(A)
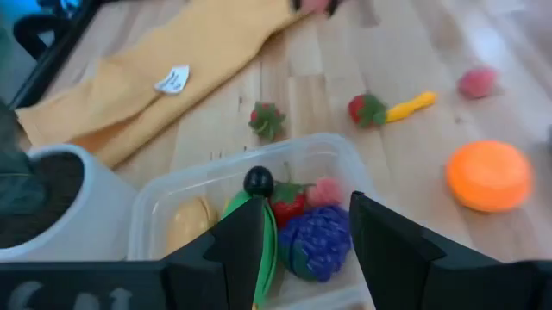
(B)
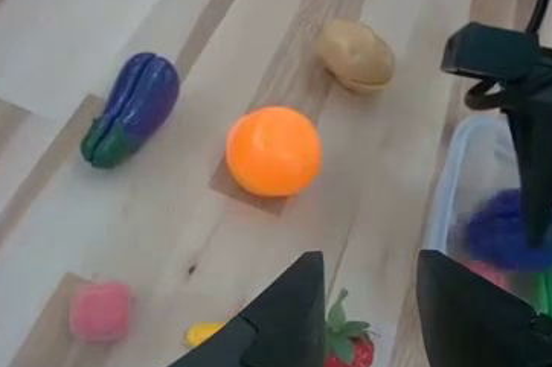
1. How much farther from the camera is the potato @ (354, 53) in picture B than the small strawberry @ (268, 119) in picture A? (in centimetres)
5.3 centimetres
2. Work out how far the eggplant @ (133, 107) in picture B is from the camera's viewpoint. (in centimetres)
around 26.8 centimetres
